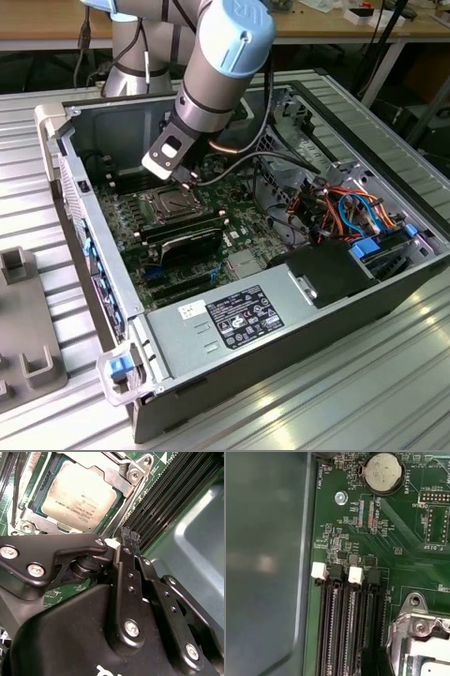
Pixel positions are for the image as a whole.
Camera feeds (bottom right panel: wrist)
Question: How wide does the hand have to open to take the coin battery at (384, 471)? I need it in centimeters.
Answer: My estimate is 2.1 cm.

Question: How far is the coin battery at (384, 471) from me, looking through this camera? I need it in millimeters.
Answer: About 158 mm.

